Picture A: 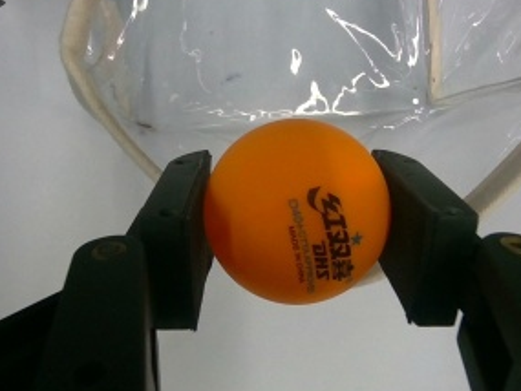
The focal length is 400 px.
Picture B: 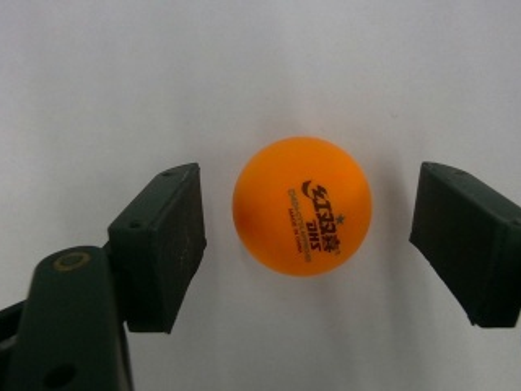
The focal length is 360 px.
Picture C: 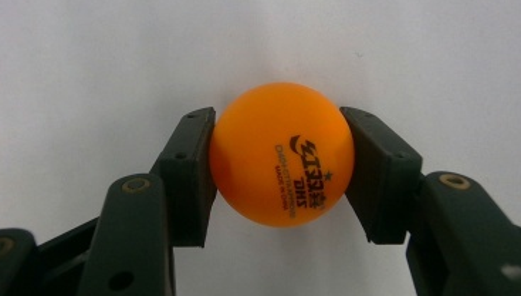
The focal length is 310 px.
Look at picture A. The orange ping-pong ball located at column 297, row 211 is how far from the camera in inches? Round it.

Estimated at 3in.

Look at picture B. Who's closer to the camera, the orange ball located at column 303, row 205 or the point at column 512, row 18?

The orange ball located at column 303, row 205, it seems.

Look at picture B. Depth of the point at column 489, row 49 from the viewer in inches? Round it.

4in.

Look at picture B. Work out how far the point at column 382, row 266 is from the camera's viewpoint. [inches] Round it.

5in, roughly.

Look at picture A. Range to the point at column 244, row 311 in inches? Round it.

Roughly 13in.

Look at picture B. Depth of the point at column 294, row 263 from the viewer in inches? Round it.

Maybe 4in.

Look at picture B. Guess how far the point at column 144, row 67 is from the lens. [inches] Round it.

Approximately 5in.

